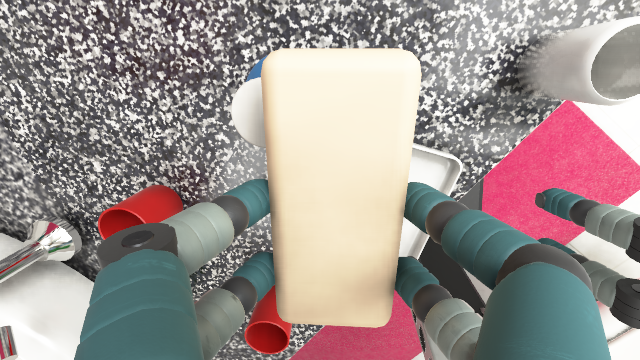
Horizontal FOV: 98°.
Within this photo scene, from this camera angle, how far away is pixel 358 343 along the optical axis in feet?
5.23

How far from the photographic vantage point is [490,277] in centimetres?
7.4

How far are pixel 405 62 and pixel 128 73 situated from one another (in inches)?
15.09

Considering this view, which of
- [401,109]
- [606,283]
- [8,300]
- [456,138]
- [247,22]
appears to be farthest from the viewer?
[8,300]

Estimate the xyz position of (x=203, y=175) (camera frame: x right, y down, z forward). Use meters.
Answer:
(-0.163, -0.006, 0.391)

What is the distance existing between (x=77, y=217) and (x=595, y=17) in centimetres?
71.6

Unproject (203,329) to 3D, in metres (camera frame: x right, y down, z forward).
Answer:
(-0.038, 0.049, 0.092)

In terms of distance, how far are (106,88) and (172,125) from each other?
91 millimetres

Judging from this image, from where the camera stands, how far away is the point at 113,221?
1.171 ft

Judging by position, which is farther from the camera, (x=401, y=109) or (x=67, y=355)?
(x=67, y=355)

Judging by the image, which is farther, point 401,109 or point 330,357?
point 330,357

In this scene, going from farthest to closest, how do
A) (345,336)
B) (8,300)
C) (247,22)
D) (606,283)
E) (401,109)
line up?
(345,336), (8,300), (247,22), (606,283), (401,109)

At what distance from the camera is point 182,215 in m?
0.09

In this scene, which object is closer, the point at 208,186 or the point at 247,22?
the point at 247,22

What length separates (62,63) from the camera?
0.35m

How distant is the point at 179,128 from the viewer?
14.50 inches

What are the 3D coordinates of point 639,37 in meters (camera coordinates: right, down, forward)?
(0.274, -0.122, 0.240)

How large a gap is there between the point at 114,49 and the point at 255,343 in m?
0.43

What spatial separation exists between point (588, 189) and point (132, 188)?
160.6 centimetres

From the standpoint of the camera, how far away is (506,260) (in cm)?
7.1

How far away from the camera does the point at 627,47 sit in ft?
0.83

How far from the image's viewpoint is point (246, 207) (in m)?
0.10

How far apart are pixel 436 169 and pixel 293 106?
0.31 metres
